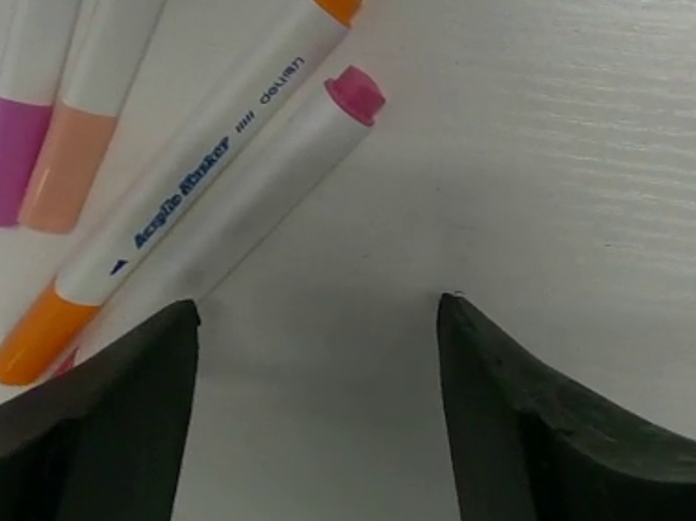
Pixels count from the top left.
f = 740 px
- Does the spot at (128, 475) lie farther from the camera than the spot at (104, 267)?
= no
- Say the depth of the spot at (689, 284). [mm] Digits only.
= 139
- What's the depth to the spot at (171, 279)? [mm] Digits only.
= 163
